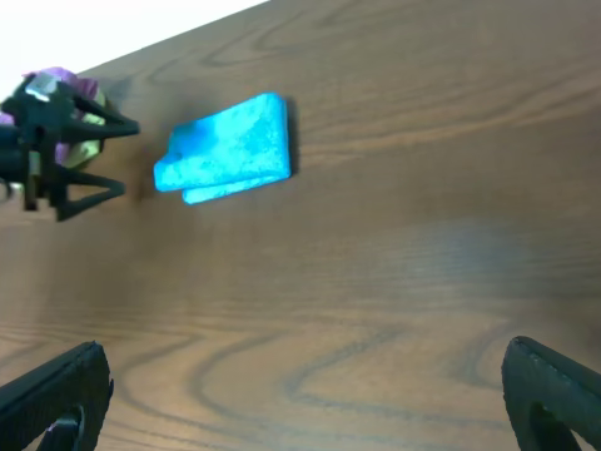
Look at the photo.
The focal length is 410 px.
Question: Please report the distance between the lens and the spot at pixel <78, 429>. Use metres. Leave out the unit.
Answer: 0.084

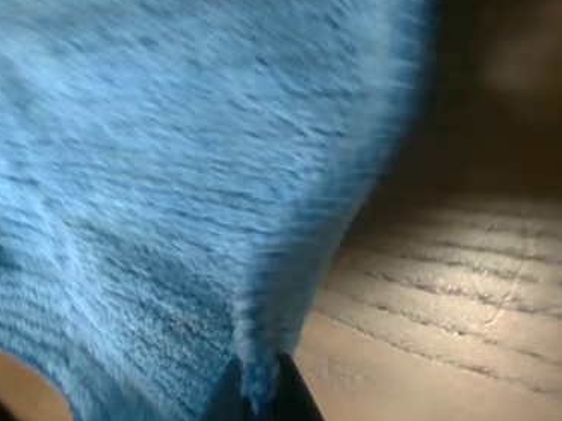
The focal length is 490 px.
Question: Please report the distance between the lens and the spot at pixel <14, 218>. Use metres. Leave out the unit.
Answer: 0.188

